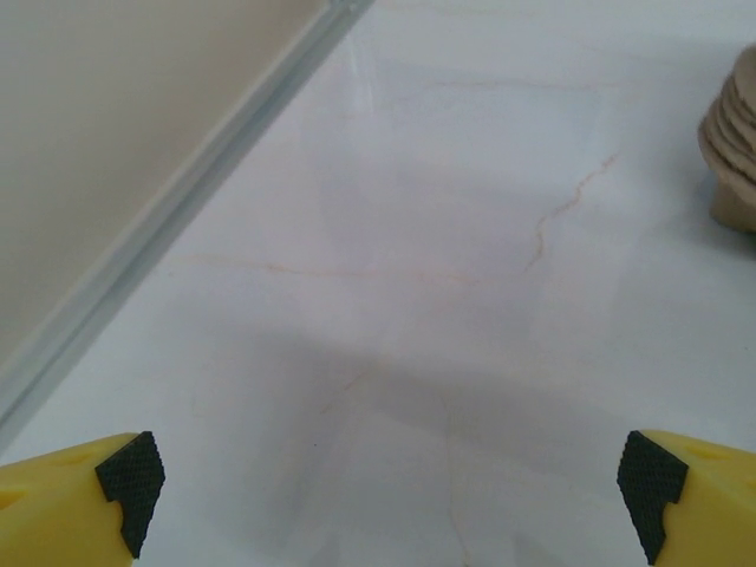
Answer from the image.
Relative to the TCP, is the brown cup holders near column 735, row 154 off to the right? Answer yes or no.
yes

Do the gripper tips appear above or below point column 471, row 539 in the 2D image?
The gripper tips appear above point column 471, row 539 in the 2D image.

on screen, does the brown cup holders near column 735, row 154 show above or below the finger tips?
In the photo, the brown cup holders near column 735, row 154 is above the finger tips.

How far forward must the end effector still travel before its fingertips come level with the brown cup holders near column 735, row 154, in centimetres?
Around 10.4 centimetres forward.

